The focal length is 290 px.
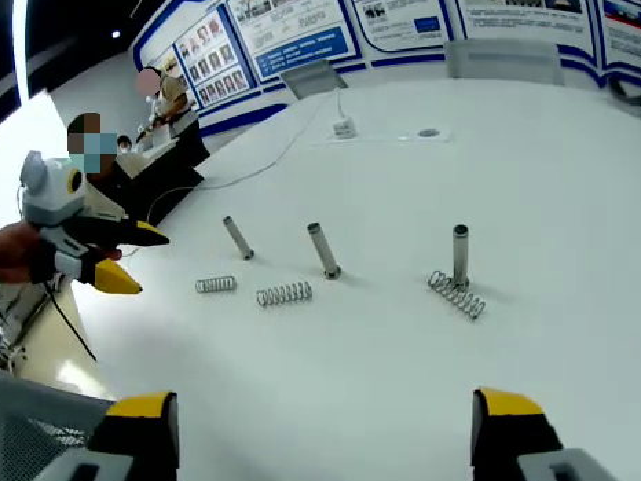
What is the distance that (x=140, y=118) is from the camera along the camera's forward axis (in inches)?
143.56

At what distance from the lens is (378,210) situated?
0.33 metres

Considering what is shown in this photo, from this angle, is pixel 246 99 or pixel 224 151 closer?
pixel 224 151

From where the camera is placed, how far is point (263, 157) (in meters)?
0.65

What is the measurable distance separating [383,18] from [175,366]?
2.37 metres

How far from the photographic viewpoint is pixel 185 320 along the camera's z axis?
29.2cm

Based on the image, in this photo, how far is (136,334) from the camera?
300mm

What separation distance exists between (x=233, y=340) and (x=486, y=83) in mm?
983

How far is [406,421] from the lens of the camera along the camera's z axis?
15.0 cm

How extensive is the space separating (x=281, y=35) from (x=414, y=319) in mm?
2800

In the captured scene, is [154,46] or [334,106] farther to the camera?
[154,46]

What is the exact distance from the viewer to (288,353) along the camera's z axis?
0.722 feet

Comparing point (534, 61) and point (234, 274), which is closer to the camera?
point (234, 274)

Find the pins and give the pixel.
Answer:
[321,250]

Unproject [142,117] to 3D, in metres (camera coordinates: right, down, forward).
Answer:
(-2.807, -1.992, 3.655)

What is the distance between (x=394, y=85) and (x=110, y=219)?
97.7 cm

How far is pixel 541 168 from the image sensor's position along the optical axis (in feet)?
0.99

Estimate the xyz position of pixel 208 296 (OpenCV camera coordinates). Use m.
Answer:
(-0.130, 0.063, 0.312)
